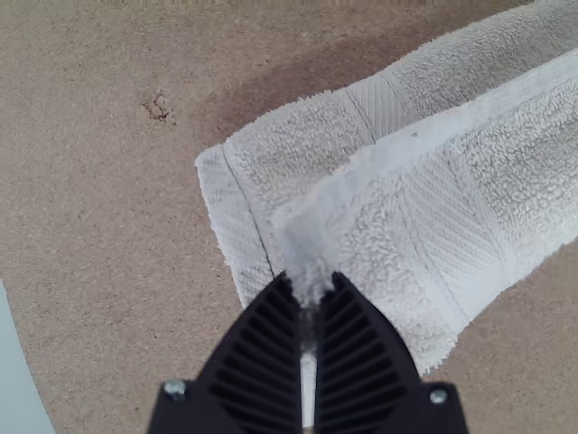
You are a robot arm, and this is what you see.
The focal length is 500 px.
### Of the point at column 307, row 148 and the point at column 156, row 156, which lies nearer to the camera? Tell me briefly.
The nearer one is the point at column 307, row 148.

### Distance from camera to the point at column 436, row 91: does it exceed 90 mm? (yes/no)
yes

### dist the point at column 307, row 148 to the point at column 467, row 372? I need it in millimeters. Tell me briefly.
Best guess: 124 mm.

